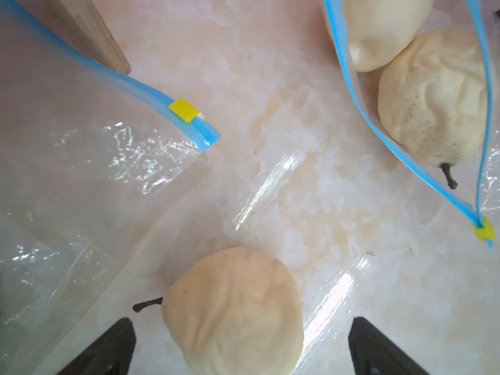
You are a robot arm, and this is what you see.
Lateral shift needed to align the end effector with the loose pear located at (x=233, y=338)? Answer: Left by 0.5 centimetres.
If the hand keeps moving straight where it points, how far until the fingertips are level with the loose pear located at (x=233, y=338)? Answer: Around 1.0 centimetres.
Estimate the vertical offset, in the gripper's frame, from the end-effector axis to the loose pear located at (x=233, y=338). Answer: Down by 2.2 centimetres.
